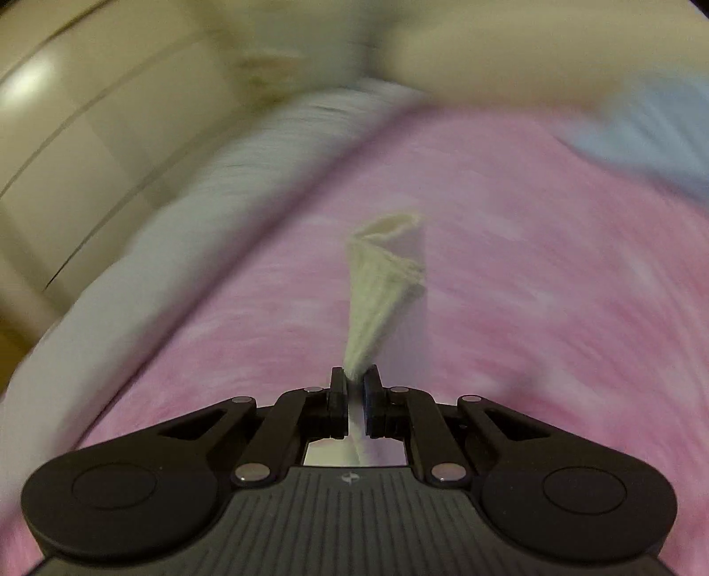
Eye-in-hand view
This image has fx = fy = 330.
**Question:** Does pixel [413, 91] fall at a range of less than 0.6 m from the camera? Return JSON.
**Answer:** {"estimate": false}

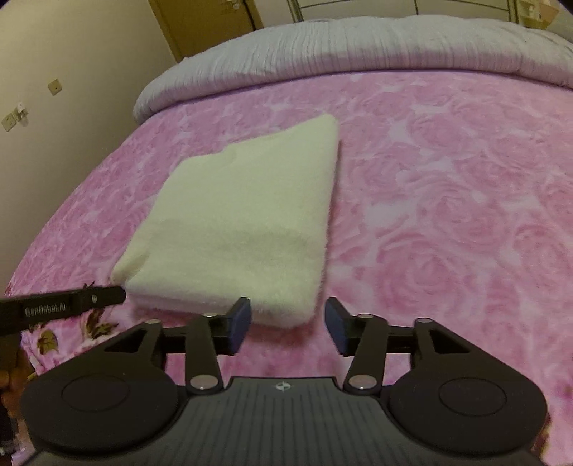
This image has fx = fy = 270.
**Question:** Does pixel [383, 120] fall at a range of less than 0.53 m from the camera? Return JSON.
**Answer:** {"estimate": true}

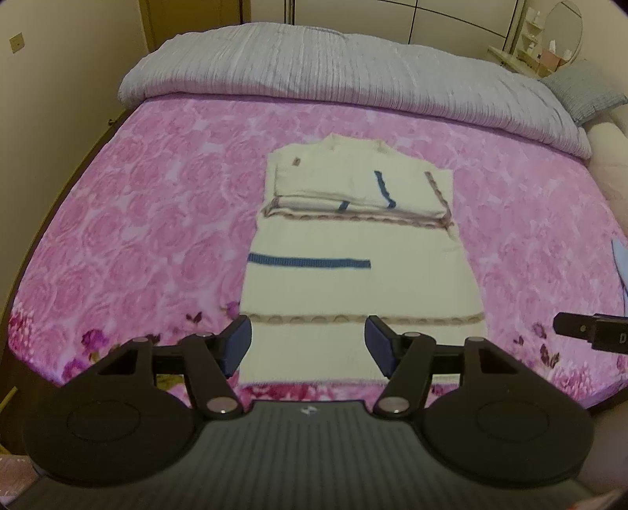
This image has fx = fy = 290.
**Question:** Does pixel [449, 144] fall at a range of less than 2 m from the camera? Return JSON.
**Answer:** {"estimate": true}

